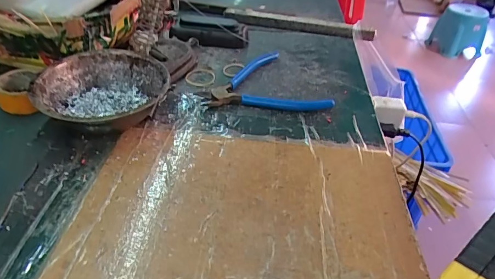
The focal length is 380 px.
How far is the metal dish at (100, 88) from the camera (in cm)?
37.7
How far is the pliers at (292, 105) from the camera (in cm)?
44.3
